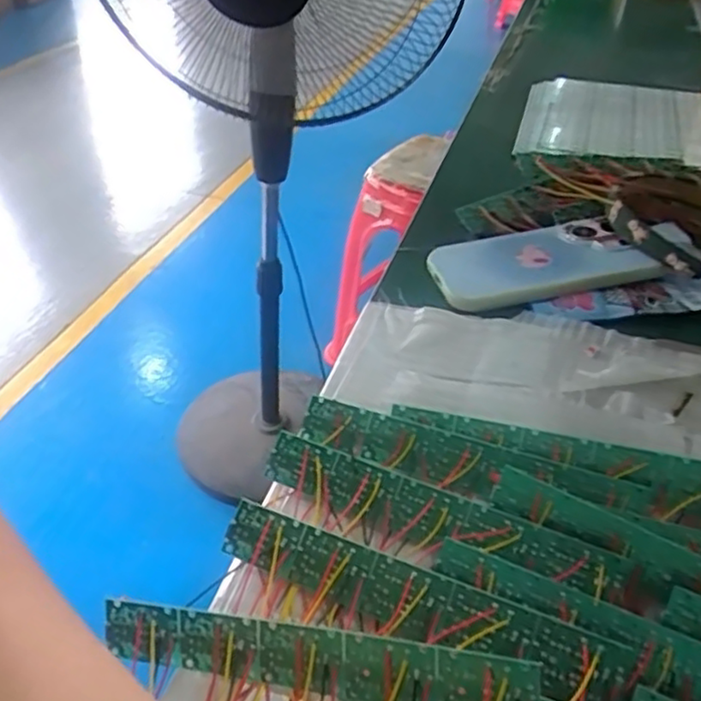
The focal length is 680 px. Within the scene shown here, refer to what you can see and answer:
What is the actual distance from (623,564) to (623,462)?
0.060m

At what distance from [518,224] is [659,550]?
326 mm

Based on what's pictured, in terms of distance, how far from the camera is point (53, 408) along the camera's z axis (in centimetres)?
149.7

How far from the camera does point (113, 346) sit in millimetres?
1668

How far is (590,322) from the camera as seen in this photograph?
0.448 metres

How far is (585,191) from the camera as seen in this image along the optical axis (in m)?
0.562

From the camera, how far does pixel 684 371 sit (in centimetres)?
41.5

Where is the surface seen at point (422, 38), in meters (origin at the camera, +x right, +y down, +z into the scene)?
(0.079, -0.345, 0.754)

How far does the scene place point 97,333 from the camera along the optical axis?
1.686 m

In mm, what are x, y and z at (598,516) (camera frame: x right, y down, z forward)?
(109, 73, 298)

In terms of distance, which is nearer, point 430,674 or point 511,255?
point 430,674

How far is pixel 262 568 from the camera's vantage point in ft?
1.002

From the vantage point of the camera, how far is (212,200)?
2.019 metres

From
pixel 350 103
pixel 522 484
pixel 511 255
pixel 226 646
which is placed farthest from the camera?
pixel 350 103

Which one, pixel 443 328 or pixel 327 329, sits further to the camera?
pixel 327 329

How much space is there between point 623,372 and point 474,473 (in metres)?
0.131

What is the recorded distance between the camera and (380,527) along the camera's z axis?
1.062 feet

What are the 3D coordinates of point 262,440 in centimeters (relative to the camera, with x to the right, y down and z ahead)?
(-16.7, 17.0, 129.2)

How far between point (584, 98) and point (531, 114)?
0.067 metres

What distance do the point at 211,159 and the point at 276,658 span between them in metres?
2.048

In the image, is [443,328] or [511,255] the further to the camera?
[511,255]

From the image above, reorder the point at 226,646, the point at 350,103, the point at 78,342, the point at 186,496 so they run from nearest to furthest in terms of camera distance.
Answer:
the point at 226,646
the point at 350,103
the point at 186,496
the point at 78,342

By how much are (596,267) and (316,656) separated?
0.340 meters
